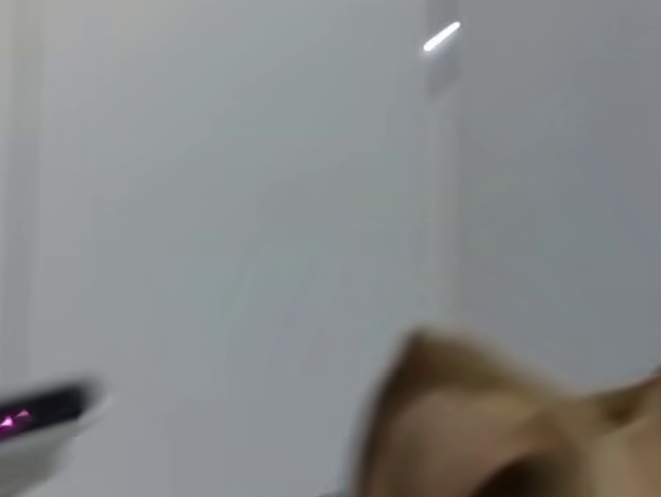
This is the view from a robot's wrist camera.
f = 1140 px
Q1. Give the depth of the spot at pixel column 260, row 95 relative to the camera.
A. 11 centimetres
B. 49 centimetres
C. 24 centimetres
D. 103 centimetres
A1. D.

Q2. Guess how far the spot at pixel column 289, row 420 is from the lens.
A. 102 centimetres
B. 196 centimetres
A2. A.

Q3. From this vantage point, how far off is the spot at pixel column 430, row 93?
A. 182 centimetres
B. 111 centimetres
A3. B.

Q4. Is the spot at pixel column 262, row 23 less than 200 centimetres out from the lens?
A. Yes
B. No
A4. A.

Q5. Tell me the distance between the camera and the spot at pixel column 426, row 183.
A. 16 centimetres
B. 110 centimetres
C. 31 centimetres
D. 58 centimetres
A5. B.

